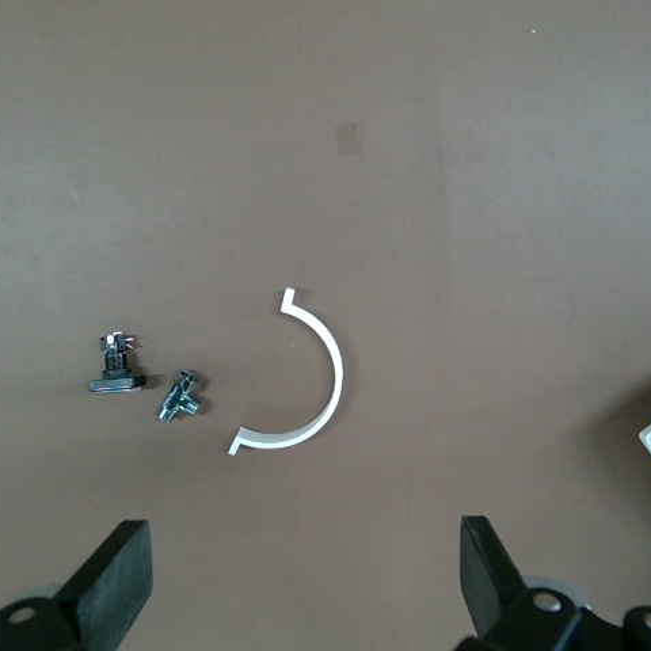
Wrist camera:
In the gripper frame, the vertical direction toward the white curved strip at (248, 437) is down.
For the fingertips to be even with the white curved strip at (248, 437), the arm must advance 41cm.
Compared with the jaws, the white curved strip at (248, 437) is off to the left.
